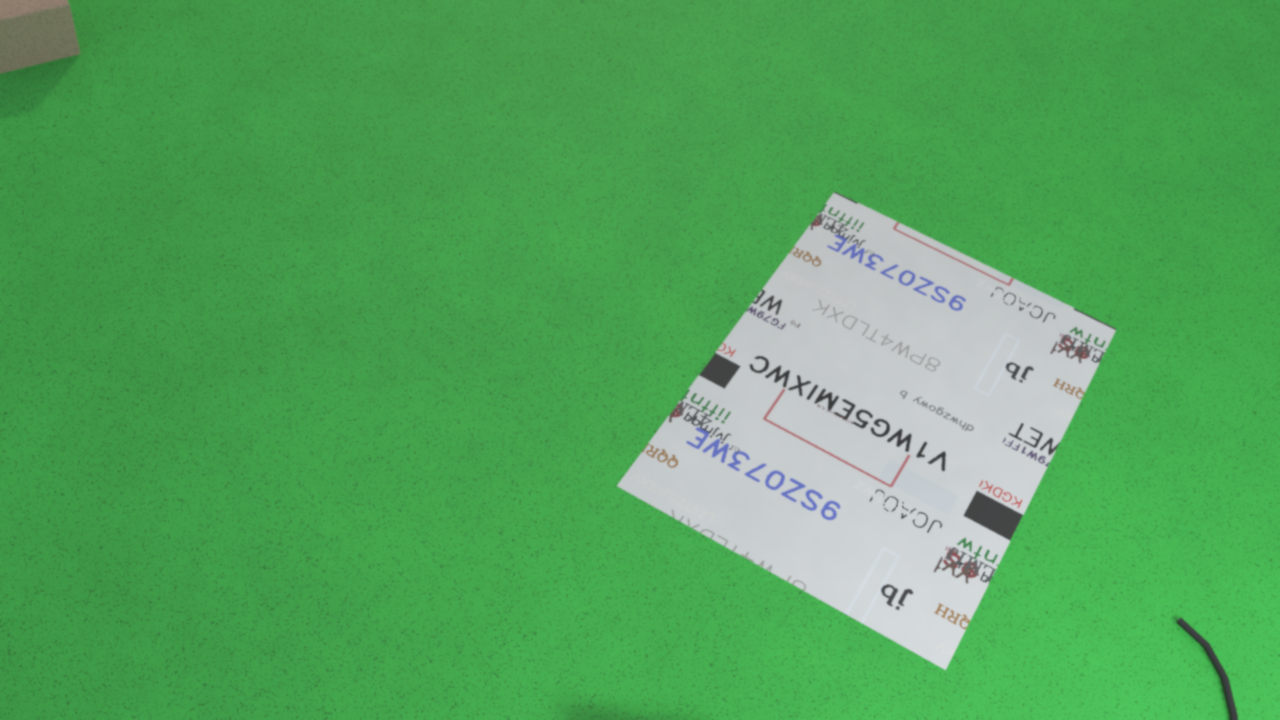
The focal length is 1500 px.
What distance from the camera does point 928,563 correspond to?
2.827 ft

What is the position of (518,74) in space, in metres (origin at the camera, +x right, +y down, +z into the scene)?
(-0.087, -0.205, 1.078)

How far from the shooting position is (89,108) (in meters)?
1.01

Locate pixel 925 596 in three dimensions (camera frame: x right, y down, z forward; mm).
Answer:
(161, 133, 848)

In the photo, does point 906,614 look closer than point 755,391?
Yes

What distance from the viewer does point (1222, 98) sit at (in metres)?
1.16

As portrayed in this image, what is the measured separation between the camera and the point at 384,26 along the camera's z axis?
1.09 m

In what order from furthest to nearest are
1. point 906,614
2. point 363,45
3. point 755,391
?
point 363,45, point 755,391, point 906,614

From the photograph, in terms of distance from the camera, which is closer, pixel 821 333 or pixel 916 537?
pixel 916 537

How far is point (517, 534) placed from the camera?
2.759 feet

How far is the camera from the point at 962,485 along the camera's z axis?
899 millimetres

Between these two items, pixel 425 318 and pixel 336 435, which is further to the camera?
pixel 425 318

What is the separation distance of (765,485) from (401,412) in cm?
21.8

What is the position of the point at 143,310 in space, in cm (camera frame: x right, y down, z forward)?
(-30.0, -3.0, 90.7)

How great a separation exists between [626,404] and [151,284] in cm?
30.0

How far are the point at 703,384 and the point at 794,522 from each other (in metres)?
0.11

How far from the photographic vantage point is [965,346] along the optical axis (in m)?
0.97

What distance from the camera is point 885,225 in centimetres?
102.8

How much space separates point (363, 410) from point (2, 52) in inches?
14.74

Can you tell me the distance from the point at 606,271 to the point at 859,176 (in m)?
0.21

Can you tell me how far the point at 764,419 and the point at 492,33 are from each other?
1.255 feet

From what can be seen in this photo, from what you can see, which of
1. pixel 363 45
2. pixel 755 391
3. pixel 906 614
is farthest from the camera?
pixel 363 45

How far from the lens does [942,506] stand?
888 millimetres
